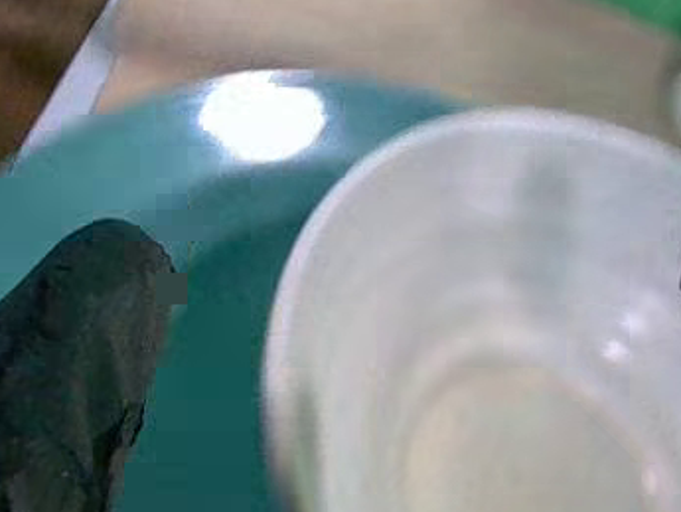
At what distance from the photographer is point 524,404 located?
192mm

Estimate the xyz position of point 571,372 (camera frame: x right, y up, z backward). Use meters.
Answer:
(0.056, -0.028, -0.194)

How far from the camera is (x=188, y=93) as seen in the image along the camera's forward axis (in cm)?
20.5

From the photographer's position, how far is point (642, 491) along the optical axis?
18.6cm

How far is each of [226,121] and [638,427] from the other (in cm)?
12.7

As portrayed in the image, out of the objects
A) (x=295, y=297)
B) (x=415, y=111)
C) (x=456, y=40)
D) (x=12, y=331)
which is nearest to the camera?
(x=12, y=331)

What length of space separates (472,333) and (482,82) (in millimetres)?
121

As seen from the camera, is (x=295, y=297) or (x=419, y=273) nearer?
(x=295, y=297)

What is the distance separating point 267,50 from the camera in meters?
0.26

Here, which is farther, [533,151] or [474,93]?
[474,93]

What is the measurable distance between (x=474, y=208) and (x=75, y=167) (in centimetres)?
9.3

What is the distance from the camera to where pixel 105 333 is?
81mm

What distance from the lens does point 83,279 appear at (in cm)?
8.1

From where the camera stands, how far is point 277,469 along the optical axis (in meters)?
0.12

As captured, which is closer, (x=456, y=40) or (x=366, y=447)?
(x=366, y=447)

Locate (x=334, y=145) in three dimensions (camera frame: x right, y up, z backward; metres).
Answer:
(-0.002, 0.030, -0.217)

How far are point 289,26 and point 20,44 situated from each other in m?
0.29

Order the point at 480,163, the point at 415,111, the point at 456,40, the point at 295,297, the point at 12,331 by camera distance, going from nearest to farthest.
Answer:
1. the point at 12,331
2. the point at 295,297
3. the point at 480,163
4. the point at 415,111
5. the point at 456,40

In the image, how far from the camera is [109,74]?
234 millimetres

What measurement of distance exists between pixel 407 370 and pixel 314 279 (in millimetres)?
46

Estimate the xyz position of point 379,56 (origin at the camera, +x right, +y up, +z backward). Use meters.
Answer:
(0.014, 0.068, -0.269)

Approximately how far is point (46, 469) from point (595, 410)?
15.3 cm

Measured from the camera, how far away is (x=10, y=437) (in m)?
0.07
